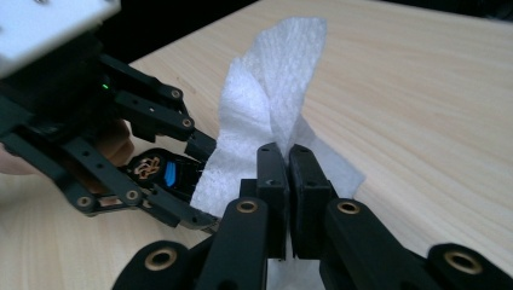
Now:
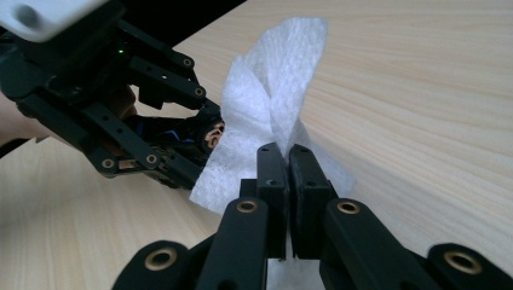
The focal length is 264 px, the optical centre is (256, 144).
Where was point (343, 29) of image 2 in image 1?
[377, 59]
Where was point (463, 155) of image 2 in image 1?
out of view
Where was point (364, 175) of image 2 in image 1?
hidden
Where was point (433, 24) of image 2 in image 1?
[479, 76]
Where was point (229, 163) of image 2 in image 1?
moved
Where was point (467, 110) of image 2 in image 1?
out of view
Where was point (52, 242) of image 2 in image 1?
[31, 277]
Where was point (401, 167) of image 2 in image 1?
hidden
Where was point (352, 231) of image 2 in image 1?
on the gripper
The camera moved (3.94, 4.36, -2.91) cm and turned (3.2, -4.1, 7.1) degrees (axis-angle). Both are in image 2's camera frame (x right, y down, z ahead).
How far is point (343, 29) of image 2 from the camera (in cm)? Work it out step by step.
In image 1: (377, 59)
Lens distortion: small
With the camera's turn undone = (377, 59) rotated by (-3.2, 4.1, -7.1) degrees = (387, 57)
Disparity in x = 387 − 343 = 44 px
Pixels from centre = 387 − 256 = 131 px
Depth = (focal length × move right − pixels from centre × move ahead) ÷ disparity = (264 × 3.94 − 131 × (-2.91)) ÷ 44 = (1040.16 − (-381.21)) ÷ 44 = 1421.37 ÷ 44 = 32.3 cm
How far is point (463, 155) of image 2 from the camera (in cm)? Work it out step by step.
In image 1: out of view, so can't triangulate
Depth ≈ 15.9 cm
